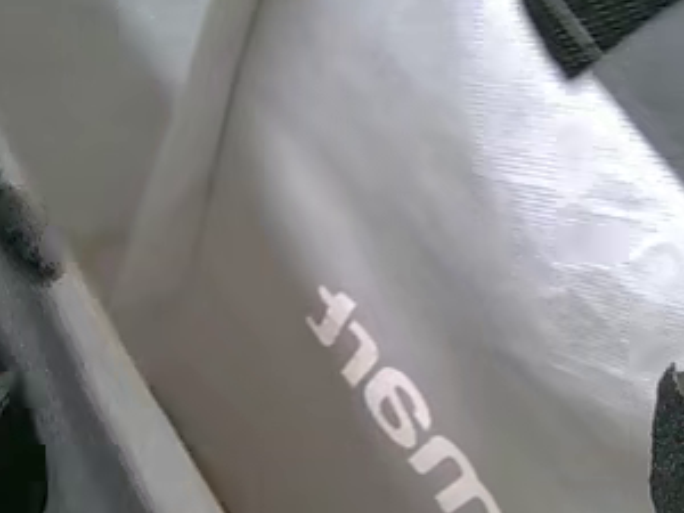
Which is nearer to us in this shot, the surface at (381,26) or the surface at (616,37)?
surface at (616,37)
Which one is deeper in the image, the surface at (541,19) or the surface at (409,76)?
surface at (409,76)
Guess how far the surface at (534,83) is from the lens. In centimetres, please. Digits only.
20.7
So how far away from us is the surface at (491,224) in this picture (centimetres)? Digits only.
22.2
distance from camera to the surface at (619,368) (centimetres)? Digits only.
20.6
